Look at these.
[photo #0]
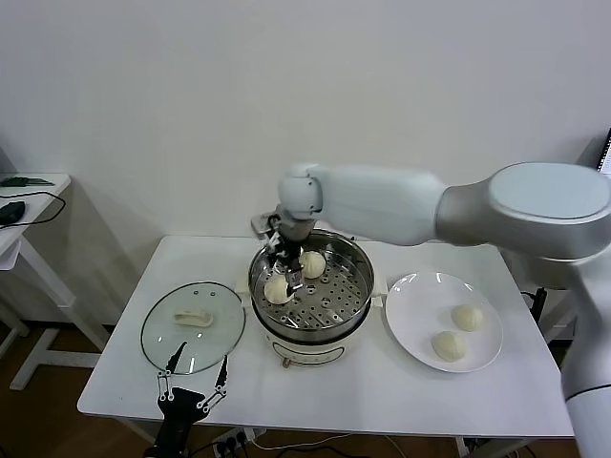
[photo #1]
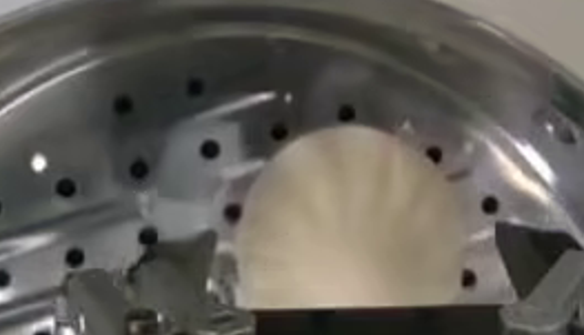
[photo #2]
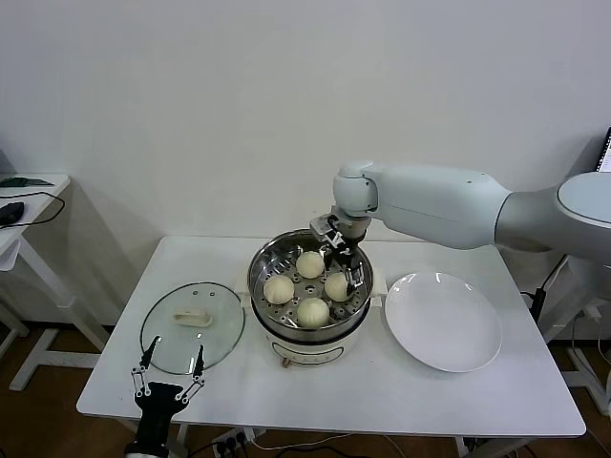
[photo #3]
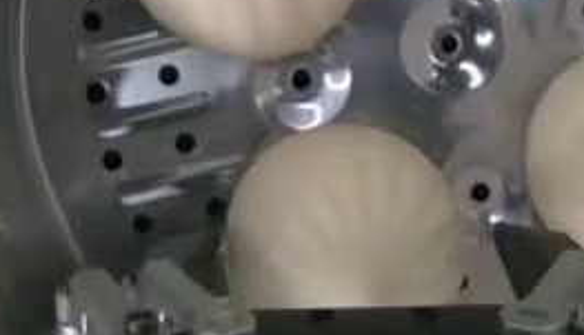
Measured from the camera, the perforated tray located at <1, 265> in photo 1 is 0.252 m away.
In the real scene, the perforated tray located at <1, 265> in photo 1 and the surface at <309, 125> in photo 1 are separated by 0.113 m, point to point.
